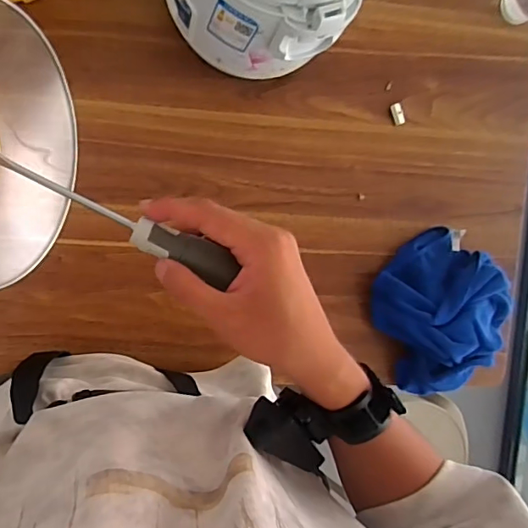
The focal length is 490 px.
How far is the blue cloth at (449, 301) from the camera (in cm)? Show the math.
Edge pixels: (440, 227), (440, 393)
True size ≈ 22.4 cm
Apparent size = 393 - 227 = 166 px
Distance = focal length * true size / apparent size = 490 * 22.4 / 166 = 66.1 cm
